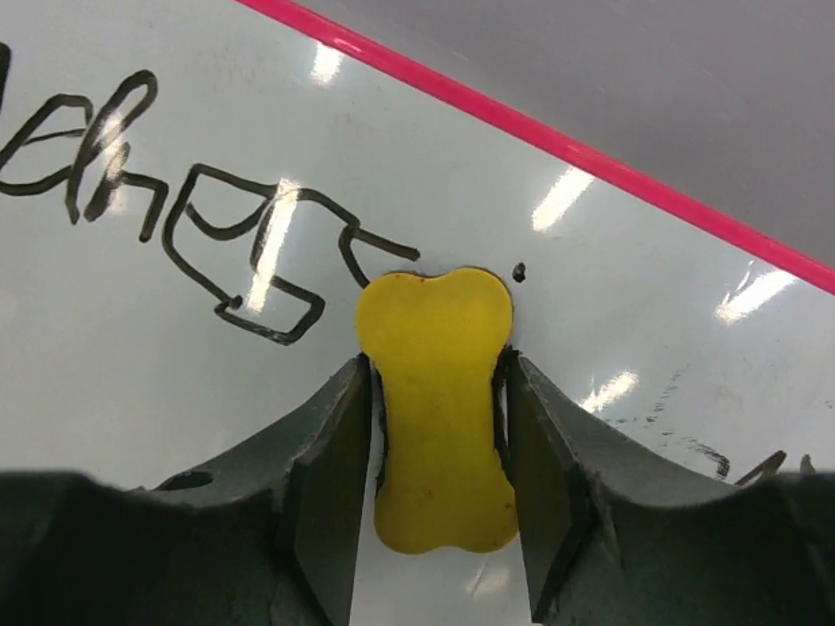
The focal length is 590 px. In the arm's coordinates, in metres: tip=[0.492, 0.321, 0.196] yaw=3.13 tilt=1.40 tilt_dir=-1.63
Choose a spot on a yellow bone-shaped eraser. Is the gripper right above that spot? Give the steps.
Yellow bone-shaped eraser: pixel (438, 315)
Going straight down, the gripper lands at: (439, 369)
Offset right in the image: about -0.004 m
Offset up in the image: about 0.006 m
Image right, in the arm's axes = (cos(yaw), sin(yaw)) = (cos(3.13), sin(3.13)) = (-1.000, 0.012)
Image up, in the arm's axes = (-sin(yaw), cos(yaw)) = (-0.012, -1.000)
Move = offset right * image right + offset up * image up = -0.004 * (-1.000, 0.012) + 0.006 * (-0.012, -1.000) = (0.004, -0.006) m
New position = tip + move = (0.492, 0.321) + (0.004, -0.006) = (0.496, 0.315) m
Length of the move = sqrt(0.004^2 + (-0.006)^2) = 0.007 m
Lined up (within 0.02 m)? 0.007 < 0.02, so yes
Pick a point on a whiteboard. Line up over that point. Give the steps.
Whiteboard: pixel (79, 381)
Going straight down, the gripper lands at: (439, 369)
Offset right in the image: about -0.094 m
Offset up in the image: about 0.001 m
Image right, in the arm's axes = (cos(yaw), sin(yaw)) = (cos(3.13), sin(3.13)) = (-1.000, 0.012)
Image up, in the arm's axes = (-sin(yaw), cos(yaw)) = (-0.012, -1.000)
Move = offset right * image right + offset up * image up = -0.094 * (-1.000, 0.012) + 0.001 * (-0.012, -1.000) = (0.094, -0.002) m
New position = tip + move = (0.492, 0.321) + (0.094, -0.002) = (0.586, 0.319) m
Length of the move = sqrt(0.094^2 + (-0.002)^2) = 0.094 m
Lined up before the move (within 0.02 m)? 0.094 >= 0.02, so no
